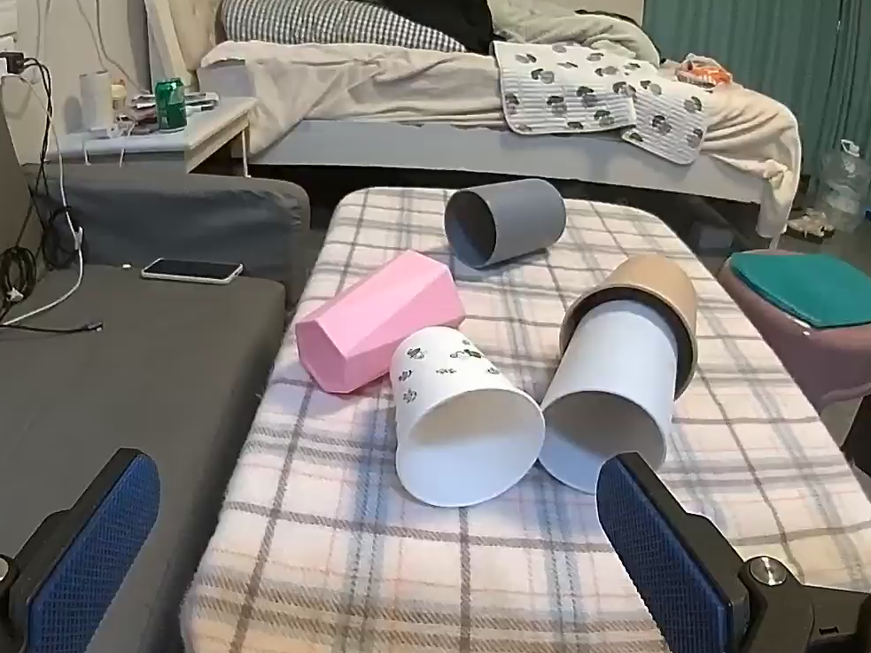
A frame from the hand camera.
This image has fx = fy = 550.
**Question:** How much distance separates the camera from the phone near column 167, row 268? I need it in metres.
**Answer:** 0.875 m

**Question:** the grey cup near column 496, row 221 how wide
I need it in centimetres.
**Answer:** 6.6 cm

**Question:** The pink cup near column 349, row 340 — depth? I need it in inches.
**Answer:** 12.1 in

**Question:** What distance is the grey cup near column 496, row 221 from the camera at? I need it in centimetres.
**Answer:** 44.5 cm

